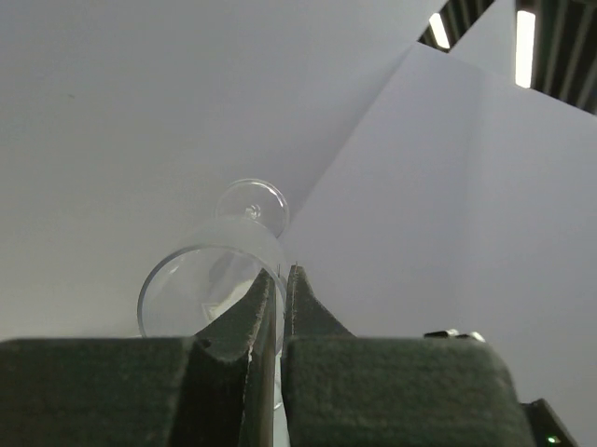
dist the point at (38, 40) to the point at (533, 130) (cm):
80.6
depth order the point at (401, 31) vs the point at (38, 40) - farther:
point at (401, 31)
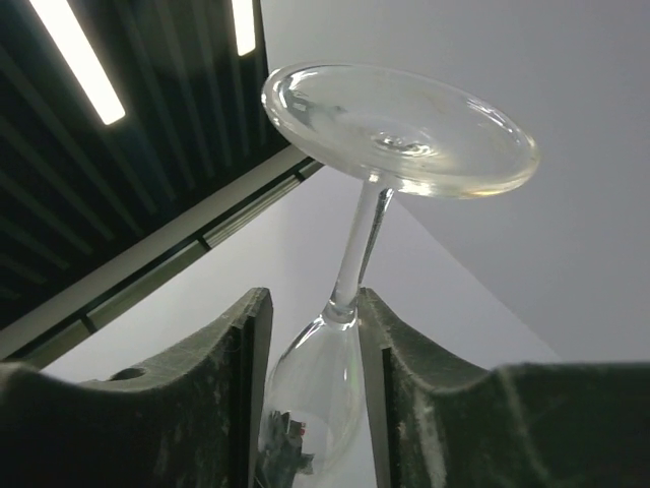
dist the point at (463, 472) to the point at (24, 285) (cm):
265.6
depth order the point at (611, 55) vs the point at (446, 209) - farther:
point at (446, 209)
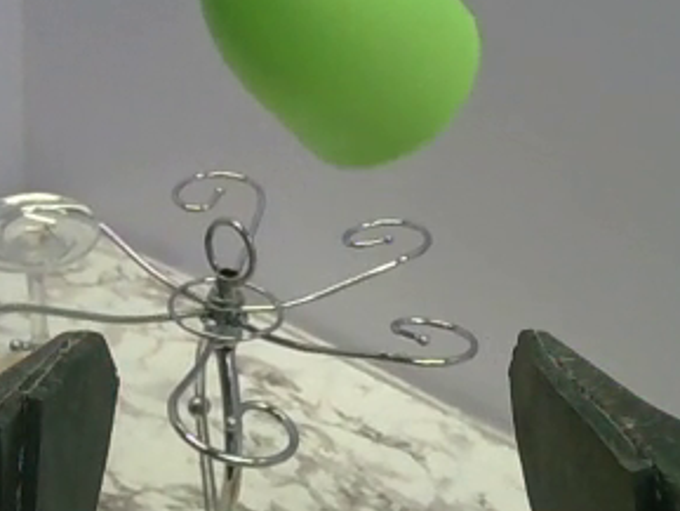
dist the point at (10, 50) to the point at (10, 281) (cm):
27.9
